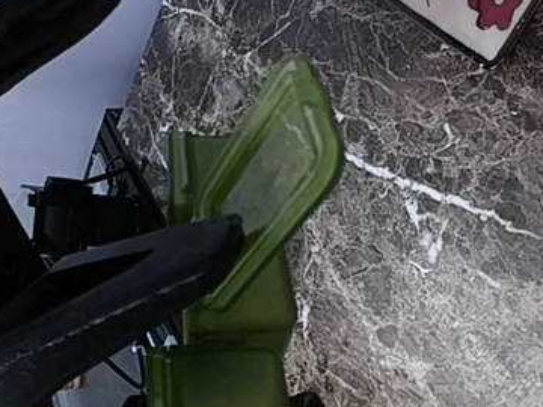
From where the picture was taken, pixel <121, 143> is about 67.9 centimeters away.
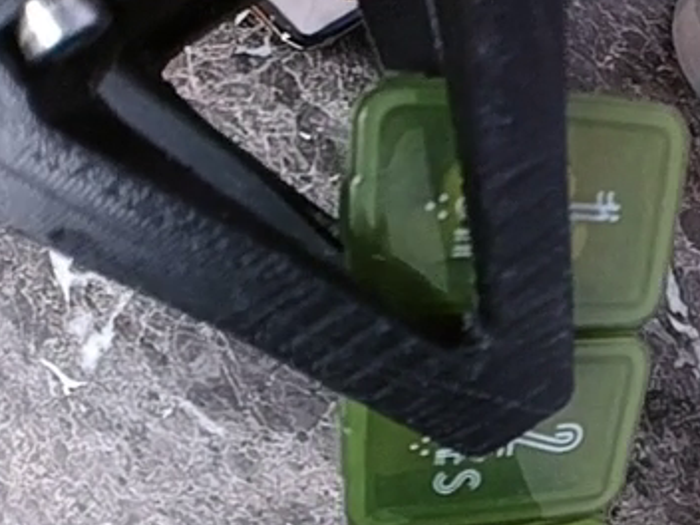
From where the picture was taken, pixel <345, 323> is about 6.3 centimeters away.
